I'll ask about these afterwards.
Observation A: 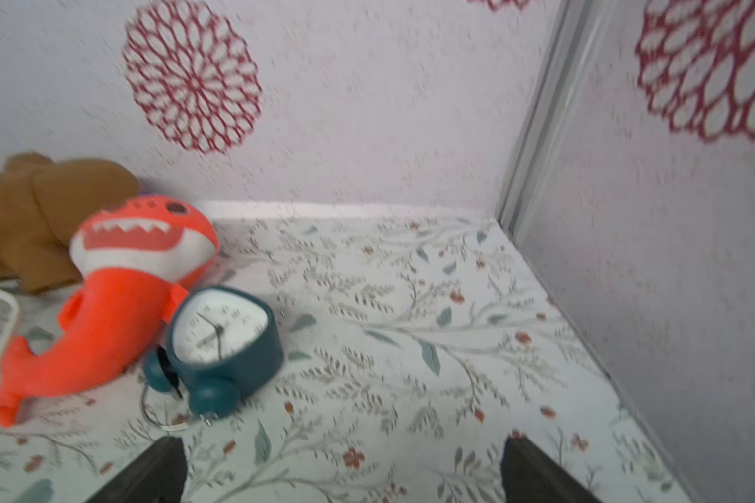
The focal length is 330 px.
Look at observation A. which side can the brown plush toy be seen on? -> Left
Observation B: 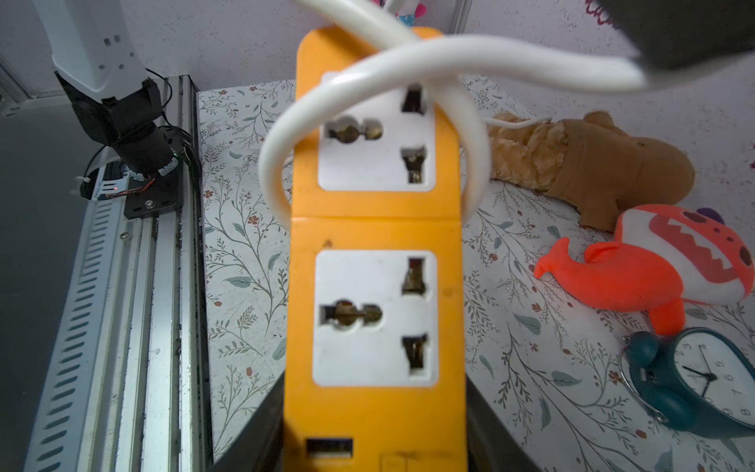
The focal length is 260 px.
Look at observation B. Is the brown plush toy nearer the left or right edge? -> Right
